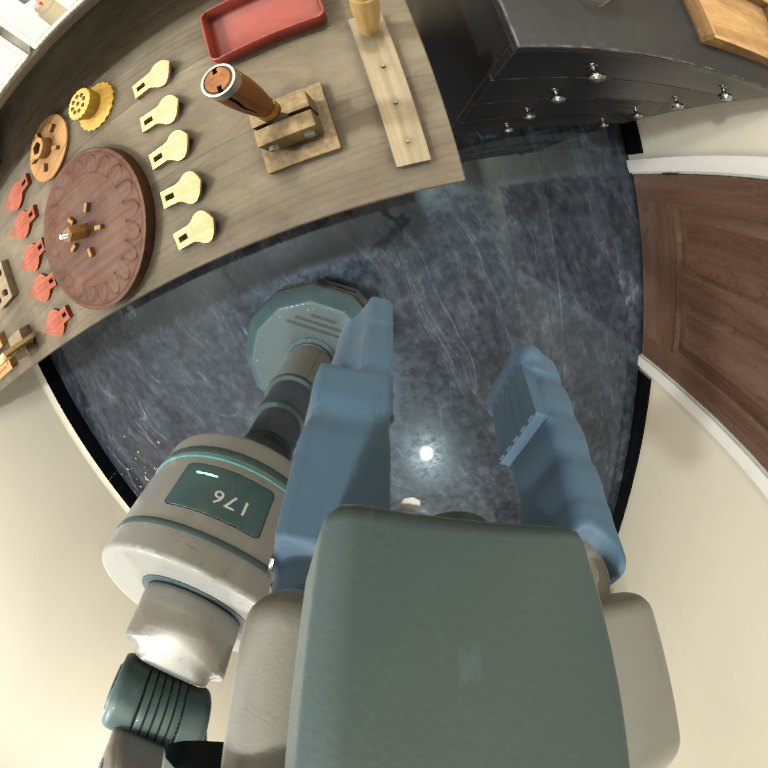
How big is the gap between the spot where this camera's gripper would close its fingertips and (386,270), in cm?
114.2

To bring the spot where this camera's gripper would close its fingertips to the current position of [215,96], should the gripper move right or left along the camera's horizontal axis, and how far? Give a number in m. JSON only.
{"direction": "left", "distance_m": 0.125}

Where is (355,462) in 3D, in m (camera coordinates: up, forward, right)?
(-0.016, 0.070, -0.006)

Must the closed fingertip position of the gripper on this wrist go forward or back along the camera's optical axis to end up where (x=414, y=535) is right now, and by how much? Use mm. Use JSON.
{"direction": "back", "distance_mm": 118}

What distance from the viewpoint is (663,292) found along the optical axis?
1.026 metres

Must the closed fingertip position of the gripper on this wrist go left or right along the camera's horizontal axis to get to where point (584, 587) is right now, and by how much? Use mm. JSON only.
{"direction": "right", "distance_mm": 21}

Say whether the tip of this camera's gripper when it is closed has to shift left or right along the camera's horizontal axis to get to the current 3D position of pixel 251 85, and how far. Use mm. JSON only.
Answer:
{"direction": "left", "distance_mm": 107}

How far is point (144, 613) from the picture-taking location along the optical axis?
31.2cm

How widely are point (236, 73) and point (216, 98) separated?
25mm

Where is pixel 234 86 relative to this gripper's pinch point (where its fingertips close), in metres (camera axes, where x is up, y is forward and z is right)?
(0.199, 0.030, -0.111)

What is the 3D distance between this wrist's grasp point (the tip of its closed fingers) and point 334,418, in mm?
76

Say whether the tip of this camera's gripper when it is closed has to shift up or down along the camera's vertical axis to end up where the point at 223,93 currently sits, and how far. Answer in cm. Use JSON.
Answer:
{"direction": "up", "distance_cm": 19.2}

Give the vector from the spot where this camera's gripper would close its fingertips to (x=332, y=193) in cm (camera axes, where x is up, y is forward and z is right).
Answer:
(22.4, 25.7, -6.6)

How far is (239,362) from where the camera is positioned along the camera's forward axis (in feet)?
4.687

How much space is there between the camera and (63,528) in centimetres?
134.3

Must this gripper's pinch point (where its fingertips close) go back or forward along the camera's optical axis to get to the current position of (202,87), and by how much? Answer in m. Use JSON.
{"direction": "forward", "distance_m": 0.025}

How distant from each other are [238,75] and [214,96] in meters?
0.024

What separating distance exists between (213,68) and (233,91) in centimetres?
2.8

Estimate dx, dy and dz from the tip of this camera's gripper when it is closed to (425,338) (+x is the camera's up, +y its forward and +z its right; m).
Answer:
(0.153, 1.193, 0.159)

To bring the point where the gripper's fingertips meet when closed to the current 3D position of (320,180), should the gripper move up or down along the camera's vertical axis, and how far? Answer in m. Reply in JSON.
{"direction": "up", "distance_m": 0.240}
